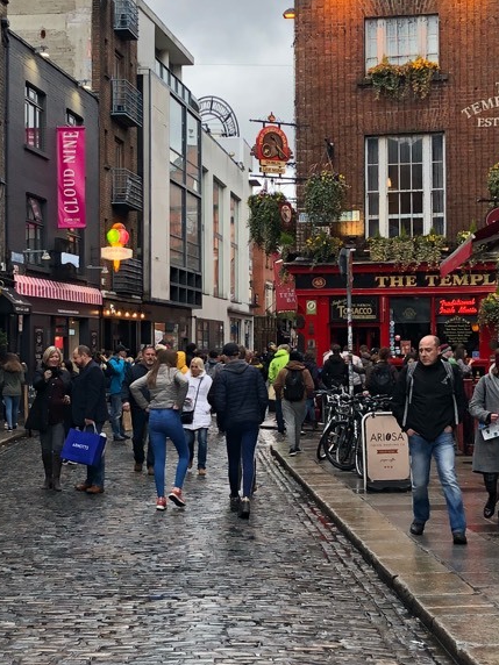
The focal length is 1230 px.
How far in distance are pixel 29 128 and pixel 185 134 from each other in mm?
23570

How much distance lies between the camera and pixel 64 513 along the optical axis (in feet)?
43.8

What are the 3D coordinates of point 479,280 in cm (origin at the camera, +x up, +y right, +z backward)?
(136, 604, -3250)

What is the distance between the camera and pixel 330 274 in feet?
105

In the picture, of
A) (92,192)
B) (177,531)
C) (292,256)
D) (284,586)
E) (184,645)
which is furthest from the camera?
(92,192)

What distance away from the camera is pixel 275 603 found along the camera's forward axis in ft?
27.8

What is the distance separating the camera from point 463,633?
7.27 m

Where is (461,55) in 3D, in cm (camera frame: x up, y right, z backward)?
(708, 540, -3142)

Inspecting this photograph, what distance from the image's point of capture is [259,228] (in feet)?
102

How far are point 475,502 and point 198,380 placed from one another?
15.0 ft

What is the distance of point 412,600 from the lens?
842 cm

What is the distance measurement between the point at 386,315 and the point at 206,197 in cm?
3322

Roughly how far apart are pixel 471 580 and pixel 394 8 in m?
24.8

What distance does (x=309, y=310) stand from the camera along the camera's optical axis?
32493mm

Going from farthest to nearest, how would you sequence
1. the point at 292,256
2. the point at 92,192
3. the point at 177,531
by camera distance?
1. the point at 92,192
2. the point at 292,256
3. the point at 177,531

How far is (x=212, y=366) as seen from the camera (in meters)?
30.7

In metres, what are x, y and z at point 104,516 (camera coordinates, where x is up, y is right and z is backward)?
(-1.96, -1.55, -13.06)

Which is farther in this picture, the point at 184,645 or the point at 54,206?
the point at 54,206

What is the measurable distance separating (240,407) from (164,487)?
1531mm

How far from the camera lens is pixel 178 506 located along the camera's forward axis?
13.9m

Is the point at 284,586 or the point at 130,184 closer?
the point at 284,586

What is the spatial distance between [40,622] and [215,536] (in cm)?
398
